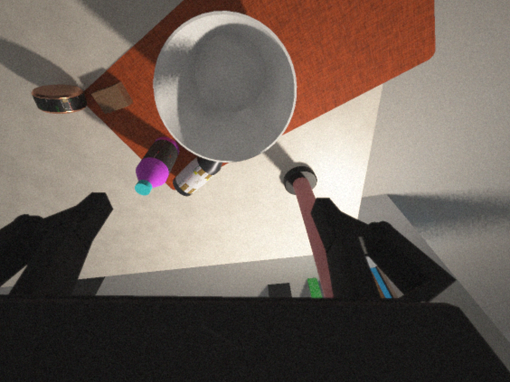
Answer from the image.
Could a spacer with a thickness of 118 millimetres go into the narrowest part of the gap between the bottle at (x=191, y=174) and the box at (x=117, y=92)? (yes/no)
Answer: Yes.
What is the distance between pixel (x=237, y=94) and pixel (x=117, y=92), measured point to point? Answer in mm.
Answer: 252
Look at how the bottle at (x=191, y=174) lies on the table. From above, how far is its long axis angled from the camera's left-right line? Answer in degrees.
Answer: 41
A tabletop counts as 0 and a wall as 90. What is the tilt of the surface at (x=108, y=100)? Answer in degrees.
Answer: 0
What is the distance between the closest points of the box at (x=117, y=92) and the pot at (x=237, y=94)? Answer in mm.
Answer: 143
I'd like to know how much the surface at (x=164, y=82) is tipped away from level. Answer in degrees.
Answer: 86
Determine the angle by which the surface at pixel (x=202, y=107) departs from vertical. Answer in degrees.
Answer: 12
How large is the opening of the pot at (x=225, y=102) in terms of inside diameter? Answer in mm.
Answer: 194
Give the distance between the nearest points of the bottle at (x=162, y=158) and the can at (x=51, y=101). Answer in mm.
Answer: 149
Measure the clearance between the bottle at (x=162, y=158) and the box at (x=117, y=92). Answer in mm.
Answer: 95
